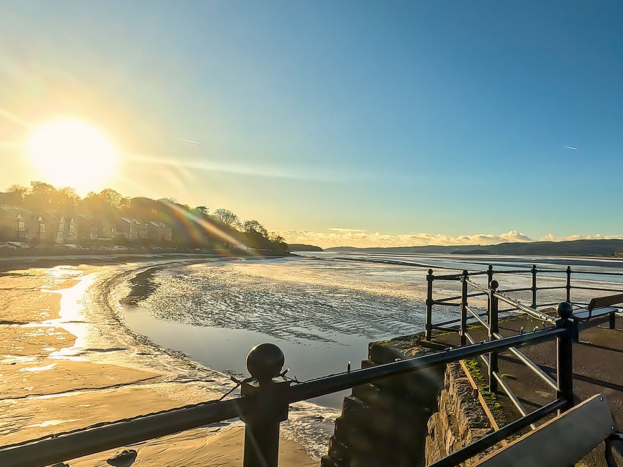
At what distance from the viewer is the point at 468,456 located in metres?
1.58

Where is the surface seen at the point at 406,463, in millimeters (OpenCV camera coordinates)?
(1103, 2674, 4352)

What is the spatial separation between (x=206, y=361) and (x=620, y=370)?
7.37m

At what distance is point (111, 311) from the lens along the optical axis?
45.6ft

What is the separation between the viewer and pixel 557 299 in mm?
15367

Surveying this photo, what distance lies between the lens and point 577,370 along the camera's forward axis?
4355mm

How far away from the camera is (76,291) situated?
18.0 m

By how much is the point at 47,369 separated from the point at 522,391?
333 inches

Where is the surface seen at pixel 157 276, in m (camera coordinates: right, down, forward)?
(-10.94, 3.04, 26.70)

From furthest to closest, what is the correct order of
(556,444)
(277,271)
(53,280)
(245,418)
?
(277,271) > (53,280) > (556,444) > (245,418)

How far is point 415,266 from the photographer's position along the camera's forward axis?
46.4m

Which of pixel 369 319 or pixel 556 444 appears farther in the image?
pixel 369 319

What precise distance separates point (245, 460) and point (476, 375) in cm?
393

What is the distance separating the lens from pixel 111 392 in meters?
6.62

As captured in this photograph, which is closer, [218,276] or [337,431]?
[337,431]

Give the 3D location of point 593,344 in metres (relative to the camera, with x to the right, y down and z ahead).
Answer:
(4.13, 1.63, 5.49)

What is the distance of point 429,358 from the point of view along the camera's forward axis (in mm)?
1455

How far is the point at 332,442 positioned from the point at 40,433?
3972mm

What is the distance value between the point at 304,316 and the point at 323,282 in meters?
11.8

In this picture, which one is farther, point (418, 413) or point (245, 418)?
point (418, 413)

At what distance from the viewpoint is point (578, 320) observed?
2354 millimetres

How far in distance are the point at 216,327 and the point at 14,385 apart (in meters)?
5.47

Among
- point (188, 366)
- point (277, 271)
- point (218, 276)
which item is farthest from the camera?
point (277, 271)
